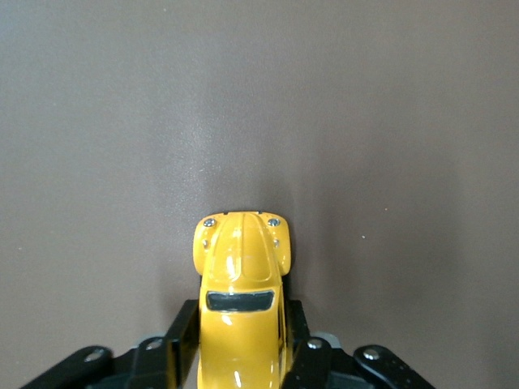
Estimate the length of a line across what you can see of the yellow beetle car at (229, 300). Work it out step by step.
Real span ≈ 3.7 cm
Opposite edges: (200, 300), (284, 300)
Span in pixels = 284 - 200 = 84 px
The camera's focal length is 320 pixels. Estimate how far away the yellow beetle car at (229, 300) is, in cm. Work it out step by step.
Depth = focal length · real span / span in pixels = 320 · 3.7 / 84 = 14.1 cm
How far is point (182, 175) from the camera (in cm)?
16.4
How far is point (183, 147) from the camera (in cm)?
16.4
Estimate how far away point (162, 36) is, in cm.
16.4
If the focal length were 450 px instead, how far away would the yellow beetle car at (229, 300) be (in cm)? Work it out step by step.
Depth = focal length · real span / span in pixels = 450 · 3.7 / 84 = 19.8 cm
